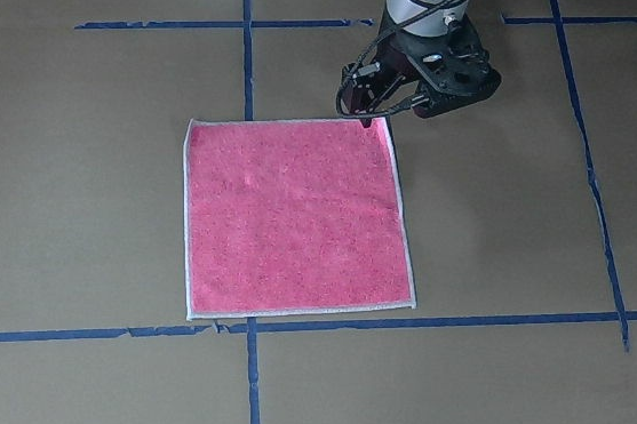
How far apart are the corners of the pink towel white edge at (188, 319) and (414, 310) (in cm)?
24.2
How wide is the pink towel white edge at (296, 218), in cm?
24.9
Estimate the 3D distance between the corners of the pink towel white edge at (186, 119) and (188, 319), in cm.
24.2
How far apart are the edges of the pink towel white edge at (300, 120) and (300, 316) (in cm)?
23.8
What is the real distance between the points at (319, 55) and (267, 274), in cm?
30.1
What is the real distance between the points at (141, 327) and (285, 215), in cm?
20.0
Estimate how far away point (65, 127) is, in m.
0.92
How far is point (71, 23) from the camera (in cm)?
98.2
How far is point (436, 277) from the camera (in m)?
0.87
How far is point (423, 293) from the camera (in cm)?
85.9
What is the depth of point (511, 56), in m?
1.00
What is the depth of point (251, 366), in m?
0.82
